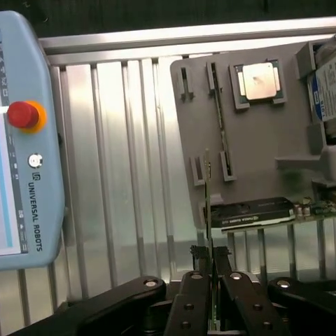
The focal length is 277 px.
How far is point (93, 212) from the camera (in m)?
0.356
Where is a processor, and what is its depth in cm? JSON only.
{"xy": [258, 83], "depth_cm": 33.5}
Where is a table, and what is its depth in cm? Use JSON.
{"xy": [122, 140], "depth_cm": 35.5}
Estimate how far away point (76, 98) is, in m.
0.352
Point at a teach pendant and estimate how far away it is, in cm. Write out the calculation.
Location: (11, 176)
Opposite edges: (19, 14), (19, 268)
Size in the image = 268 - 14 = 254 px
True size ≈ 29.3 cm
Depth = focal length · true size / size in the image = 277 · 29.3 / 254 = 32.0 cm
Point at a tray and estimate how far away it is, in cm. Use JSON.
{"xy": [269, 140], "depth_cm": 35.0}
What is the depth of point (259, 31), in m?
0.354
